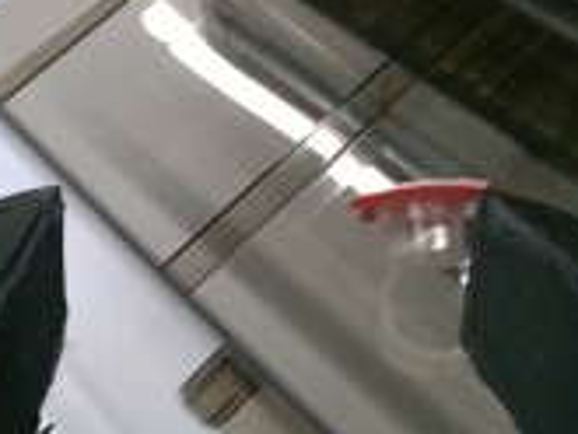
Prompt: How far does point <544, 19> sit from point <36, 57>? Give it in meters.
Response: Straight line: 0.113 meters.

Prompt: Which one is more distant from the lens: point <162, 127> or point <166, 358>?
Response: That's point <162, 127>.

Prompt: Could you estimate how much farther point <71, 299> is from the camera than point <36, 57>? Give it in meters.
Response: Point <71, 299> is farther by 0.049 meters.

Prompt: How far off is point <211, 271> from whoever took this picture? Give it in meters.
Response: It's about 0.230 meters away.

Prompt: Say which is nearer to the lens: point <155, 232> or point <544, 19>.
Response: Point <544, 19>, by the look of it.

